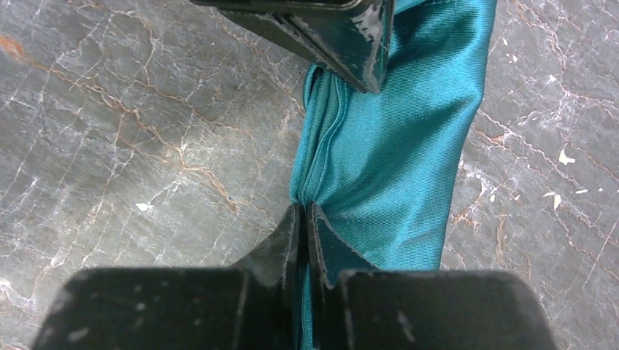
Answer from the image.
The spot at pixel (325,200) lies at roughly 15.7cm from the camera.
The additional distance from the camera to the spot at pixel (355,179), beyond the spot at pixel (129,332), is 12.8cm.
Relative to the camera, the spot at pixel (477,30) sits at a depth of 14.9cm.
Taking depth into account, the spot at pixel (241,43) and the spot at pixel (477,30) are 11.2cm apart.
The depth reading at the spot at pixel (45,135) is 13.6cm.
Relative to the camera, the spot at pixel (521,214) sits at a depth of 17.6cm.
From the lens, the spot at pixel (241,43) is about 14.8cm away.
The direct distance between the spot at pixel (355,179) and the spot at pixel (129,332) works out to 13.6cm.
